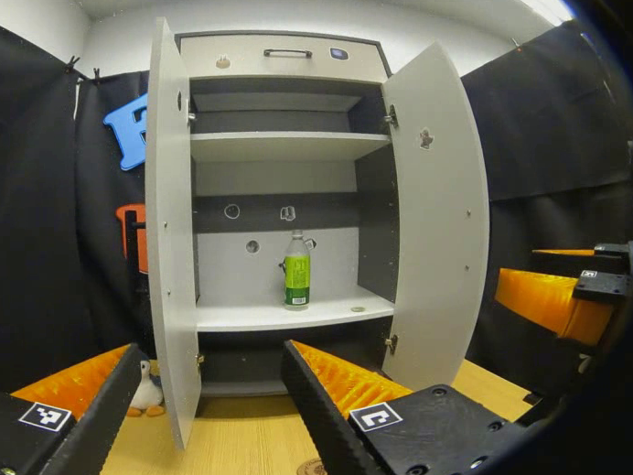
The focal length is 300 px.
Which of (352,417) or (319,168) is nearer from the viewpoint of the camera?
(352,417)

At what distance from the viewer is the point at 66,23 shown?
767 millimetres

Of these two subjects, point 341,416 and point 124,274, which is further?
point 124,274

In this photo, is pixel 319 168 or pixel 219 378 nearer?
pixel 219 378

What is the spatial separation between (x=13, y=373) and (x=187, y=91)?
106.3 centimetres

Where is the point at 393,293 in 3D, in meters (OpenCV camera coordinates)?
(0.192, 0.148, 0.678)

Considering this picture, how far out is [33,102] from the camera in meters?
0.522

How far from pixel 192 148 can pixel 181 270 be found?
0.349 meters

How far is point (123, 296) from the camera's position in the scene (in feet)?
3.037

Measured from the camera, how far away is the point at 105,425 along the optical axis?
68mm

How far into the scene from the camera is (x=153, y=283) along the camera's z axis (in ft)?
0.922

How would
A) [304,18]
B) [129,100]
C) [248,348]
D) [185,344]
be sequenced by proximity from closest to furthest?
[185,344], [248,348], [129,100], [304,18]

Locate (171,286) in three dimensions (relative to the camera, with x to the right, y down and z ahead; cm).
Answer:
(-18.0, 7.5, 33.4)

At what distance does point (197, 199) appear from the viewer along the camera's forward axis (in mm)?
728

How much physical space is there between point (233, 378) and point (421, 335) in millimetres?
434

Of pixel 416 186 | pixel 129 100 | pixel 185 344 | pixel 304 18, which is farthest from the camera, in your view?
pixel 304 18

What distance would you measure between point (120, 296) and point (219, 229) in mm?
588

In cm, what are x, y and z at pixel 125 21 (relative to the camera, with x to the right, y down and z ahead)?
(-105.1, -160.3, 107.7)

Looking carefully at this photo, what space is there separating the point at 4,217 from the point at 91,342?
2.285 ft

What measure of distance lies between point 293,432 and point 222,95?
0.945m

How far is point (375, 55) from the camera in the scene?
0.602m

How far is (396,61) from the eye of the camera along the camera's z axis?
1606 mm

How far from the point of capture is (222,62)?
0.502 m
